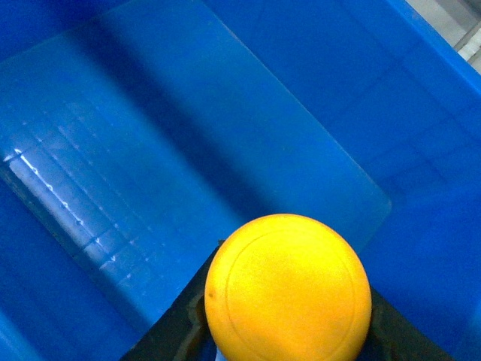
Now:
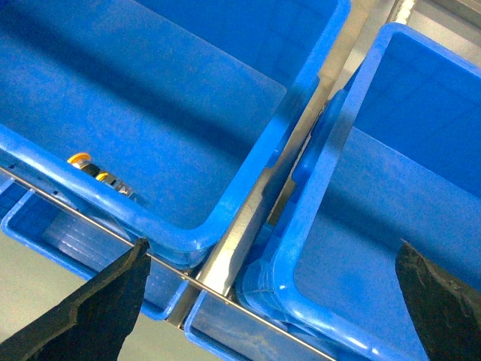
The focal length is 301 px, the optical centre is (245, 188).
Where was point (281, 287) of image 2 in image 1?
out of view
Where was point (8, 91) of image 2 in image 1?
[65, 129]
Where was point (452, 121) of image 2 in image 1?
out of view
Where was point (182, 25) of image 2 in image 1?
[289, 87]
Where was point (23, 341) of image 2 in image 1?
on the gripper
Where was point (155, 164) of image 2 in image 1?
hidden
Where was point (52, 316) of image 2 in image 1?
on the gripper
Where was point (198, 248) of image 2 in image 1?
out of view
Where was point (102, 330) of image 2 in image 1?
on the gripper
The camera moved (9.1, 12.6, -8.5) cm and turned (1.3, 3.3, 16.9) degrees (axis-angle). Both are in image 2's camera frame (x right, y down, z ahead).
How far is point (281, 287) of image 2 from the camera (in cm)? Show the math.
Same point in image 1: out of view, so can't triangulate
Depth by eye ≈ 19.1 cm
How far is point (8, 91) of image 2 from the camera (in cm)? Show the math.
Same point in image 1: (65, 129)
Lens distortion: small
Corrected for the turn = (65, 129) rotated by (-1.3, -3.3, -16.9) degrees = (32, 193)
Disparity in y = 193 - 91 = 102 px
Pixels from centre = 193 - 188 = 5 px
Depth = (focal length · move down - pixels from centre · move ahead) / disparity = (301 · 12.6 - 5 · (-8.5)) / 102 = (3792.6 - (-42.5)) / 102 = 3835.1 / 102 = 37.6 cm
